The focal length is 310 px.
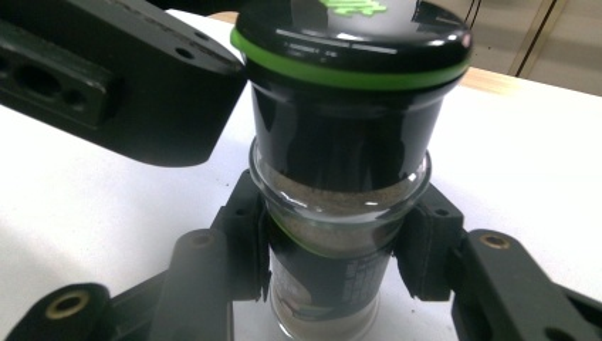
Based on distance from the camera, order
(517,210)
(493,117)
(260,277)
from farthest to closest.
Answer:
(493,117) > (517,210) > (260,277)

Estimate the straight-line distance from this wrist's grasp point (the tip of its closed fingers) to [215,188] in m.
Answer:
0.082

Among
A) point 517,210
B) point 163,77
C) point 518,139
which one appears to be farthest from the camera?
point 518,139

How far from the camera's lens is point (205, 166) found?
0.607 ft

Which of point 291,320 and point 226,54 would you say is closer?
point 226,54

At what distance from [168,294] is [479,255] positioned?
5.9 centimetres

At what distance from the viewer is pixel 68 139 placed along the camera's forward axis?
0.207 m

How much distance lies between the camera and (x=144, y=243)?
0.145 meters

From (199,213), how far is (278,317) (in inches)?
3.22

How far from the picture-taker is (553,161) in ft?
0.613

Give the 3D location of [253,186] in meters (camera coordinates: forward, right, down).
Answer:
(0.084, -0.013, 0.005)

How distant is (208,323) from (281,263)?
3.1 cm

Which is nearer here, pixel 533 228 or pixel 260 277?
pixel 260 277

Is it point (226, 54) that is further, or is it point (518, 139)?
point (518, 139)

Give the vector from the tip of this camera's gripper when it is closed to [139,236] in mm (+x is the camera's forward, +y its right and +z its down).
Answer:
(36, -86, 26)

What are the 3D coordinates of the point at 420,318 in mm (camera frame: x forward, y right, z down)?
(119, 47, 57)

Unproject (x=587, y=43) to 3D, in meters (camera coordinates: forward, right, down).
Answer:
(0.994, 0.926, -0.409)

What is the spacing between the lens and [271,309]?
122 mm

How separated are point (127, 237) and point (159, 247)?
19 mm

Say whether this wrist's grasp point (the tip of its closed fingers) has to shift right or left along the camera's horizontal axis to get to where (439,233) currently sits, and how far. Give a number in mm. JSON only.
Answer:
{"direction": "right", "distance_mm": 23}

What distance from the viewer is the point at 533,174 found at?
0.585 feet

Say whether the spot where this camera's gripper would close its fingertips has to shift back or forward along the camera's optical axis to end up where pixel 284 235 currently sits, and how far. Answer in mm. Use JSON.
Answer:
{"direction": "back", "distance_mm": 45}

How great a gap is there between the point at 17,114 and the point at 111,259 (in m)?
0.178

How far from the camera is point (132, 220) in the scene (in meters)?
0.155

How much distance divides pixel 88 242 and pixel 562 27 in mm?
1380

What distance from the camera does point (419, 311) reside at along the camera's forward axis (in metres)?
0.121

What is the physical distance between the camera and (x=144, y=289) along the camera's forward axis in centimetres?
6.1
